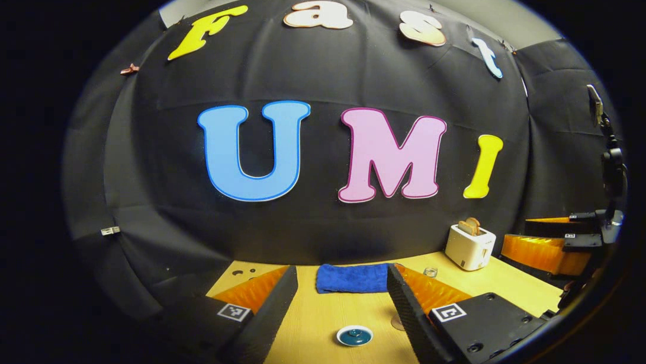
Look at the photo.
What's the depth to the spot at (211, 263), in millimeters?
It's roughly 621 millimeters from the lens.
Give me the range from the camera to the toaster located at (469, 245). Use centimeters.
46.5 centimeters or so.
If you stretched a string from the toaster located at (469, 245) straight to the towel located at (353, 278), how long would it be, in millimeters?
I get 430 millimeters.
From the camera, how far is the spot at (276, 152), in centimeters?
About 47.6 centimeters.
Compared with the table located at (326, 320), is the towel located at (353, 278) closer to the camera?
No
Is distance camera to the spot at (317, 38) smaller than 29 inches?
Yes
